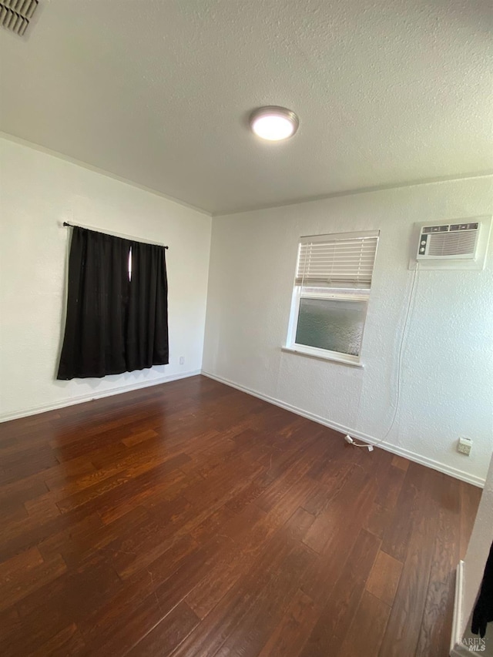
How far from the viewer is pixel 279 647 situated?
0.98 metres

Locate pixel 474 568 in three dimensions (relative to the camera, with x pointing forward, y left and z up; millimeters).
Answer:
(1096, -994, -1045)

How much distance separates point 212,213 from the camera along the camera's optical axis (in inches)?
148

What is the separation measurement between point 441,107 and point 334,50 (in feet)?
2.35

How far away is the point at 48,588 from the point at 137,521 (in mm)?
428

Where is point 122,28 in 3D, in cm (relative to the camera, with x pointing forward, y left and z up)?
(113, 56, 135)

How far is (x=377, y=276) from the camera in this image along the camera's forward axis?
2420 mm

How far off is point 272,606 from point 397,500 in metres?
1.18

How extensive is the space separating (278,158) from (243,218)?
1.47 m

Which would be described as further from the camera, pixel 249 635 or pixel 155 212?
pixel 155 212

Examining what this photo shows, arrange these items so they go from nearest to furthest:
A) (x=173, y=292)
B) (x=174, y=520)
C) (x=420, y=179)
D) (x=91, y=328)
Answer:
(x=174, y=520) < (x=420, y=179) < (x=91, y=328) < (x=173, y=292)

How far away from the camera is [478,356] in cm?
199

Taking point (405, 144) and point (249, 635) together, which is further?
point (405, 144)

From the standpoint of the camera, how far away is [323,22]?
102 cm

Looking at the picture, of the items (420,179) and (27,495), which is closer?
(27,495)

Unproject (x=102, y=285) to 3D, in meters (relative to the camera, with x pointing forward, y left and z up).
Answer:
(2.70, 1.55, 0.46)

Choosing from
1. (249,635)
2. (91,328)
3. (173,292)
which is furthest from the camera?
(173,292)

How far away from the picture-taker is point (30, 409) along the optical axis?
8.09 ft

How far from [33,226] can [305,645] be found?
3354mm

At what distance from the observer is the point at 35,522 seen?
54.8 inches

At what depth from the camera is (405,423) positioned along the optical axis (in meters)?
2.31

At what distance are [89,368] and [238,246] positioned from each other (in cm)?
238

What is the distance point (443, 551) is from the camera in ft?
4.73
